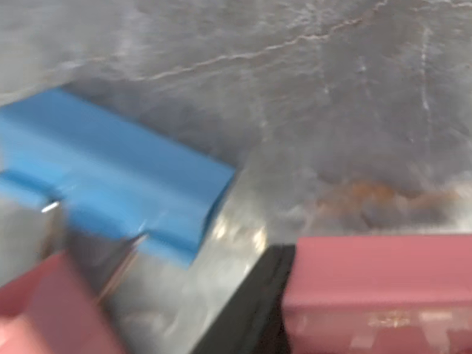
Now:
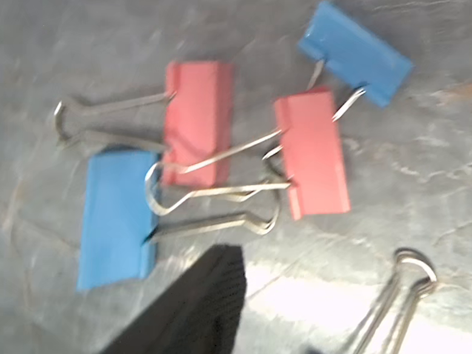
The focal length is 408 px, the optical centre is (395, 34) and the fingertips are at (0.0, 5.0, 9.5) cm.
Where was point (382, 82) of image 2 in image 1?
[175, 221]
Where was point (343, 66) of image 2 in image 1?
[100, 206]
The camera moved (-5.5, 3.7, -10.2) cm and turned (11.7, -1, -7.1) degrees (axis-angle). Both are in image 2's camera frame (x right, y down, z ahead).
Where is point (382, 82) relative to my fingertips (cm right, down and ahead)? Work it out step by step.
Match in image 1: (175, 221)
Lens distortion: small
With the camera's turn undone = (175, 221) rotated by (-11.7, 1, 7.1) degrees = (130, 298)
Parallax in x = 130 − 382 = -252 px
Pixels from centre = 130 − 395 = -265 px
Depth = (focal length × move right − pixels from centre × move ahead) / parallax = (408 × (-5.5) − (-265) × (-10.2)) / (-252) = (-2244 − 2703) / (-252) = -4947 / (-252) = 19.6 cm
Right of the camera = (x − centre x) × depth / focal length = (382 − 395) × 19.6 / 408 = -0.6 cm
Down from the camera = (y − centre y) × depth / focal length = (82 − 34) × 19.6 / 408 = 2.3 cm
From the fingertips = (right, down, depth) − fingertips = (-0.6, 2.3, 19.6) − (0.0, 5.0, 9.5) = (-0.6, -2.7, 10.1) cm
Is that point where the fingertips would close? no
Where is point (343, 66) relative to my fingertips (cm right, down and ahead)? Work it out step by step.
Match in image 1: (100, 206)
Lens distortion: small
With the camera's turn undone = (100, 206) rotated by (-11.7, 1, 7.1) degrees = (54, 268)
Parallax in x = 54 − 343 = -289 px
Pixels from centre = 54 − 395 = -341 px
Depth = (focal length × move right − pixels from centre × move ahead) / parallax = (408 × (-5.5) − (-341) × (-10.2)) / (-289) = (-2244 − 3478.2) / (-289) = -5722.2 / (-289) = 19.8 cm
Right of the camera = (x − centre x) × depth / focal length = (343 − 395) × 19.8 / 408 = -2.5 cm
Down from the camera = (y − centre y) × depth / focal length = (66 − 34) × 19.8 / 408 = 1.6 cm
From the fingertips = (right, down, depth) − fingertips = (-2.5, 1.6, 19.8) − (0.0, 5.0, 9.5) = (-2.5, -3.4, 10.3) cm
Is that point where the fingertips would close? no
